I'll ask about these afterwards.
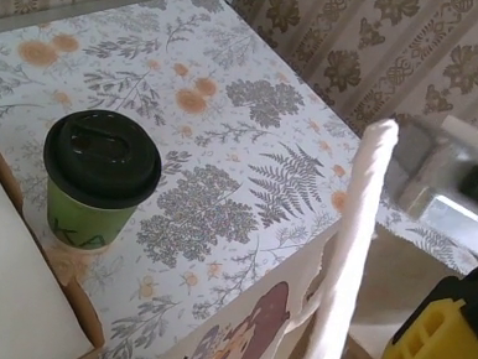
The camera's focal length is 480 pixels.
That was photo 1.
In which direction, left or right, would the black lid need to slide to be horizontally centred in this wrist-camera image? right
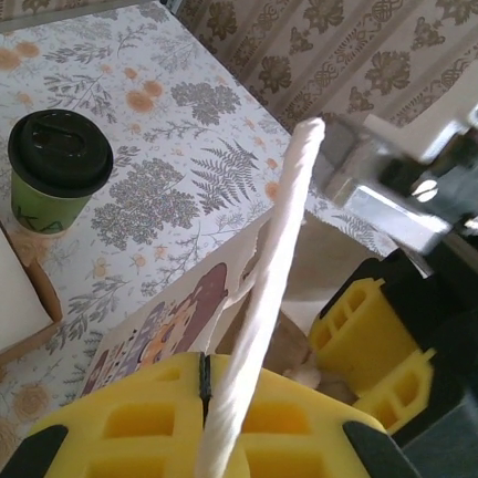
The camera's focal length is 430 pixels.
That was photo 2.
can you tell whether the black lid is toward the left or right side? left
